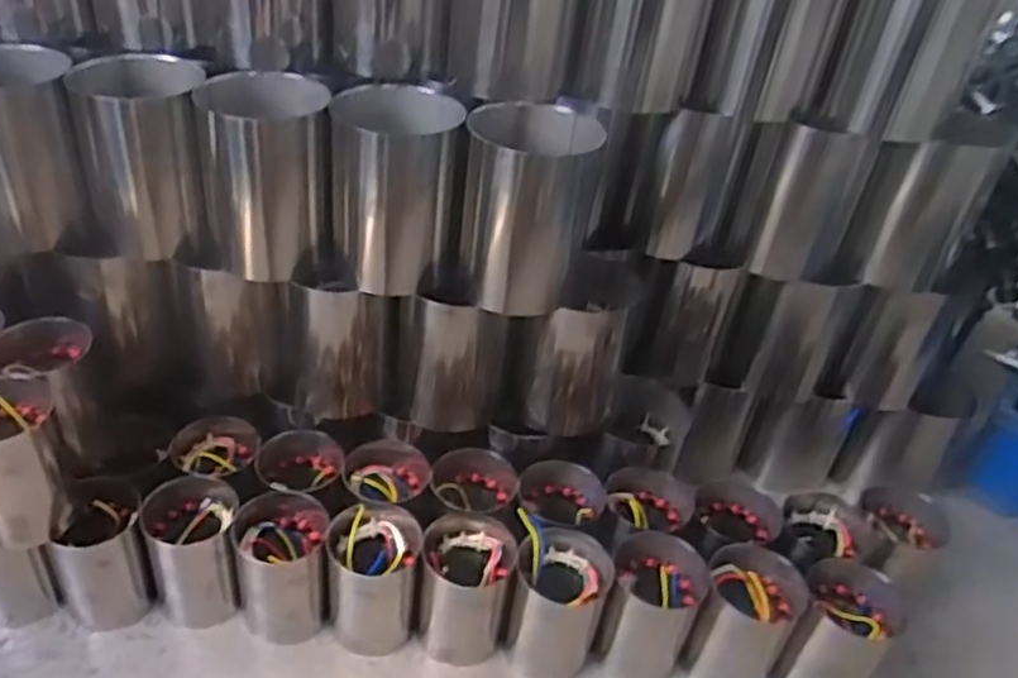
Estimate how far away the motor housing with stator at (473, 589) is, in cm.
82.3
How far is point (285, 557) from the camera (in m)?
0.783
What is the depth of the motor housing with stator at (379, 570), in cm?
82.1
